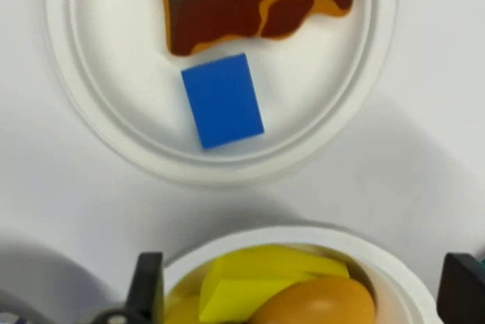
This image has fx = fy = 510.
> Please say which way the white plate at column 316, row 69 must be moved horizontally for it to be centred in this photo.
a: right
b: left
b
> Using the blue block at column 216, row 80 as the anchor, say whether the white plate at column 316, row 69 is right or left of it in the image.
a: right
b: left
a
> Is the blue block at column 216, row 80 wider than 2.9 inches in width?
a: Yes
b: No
b
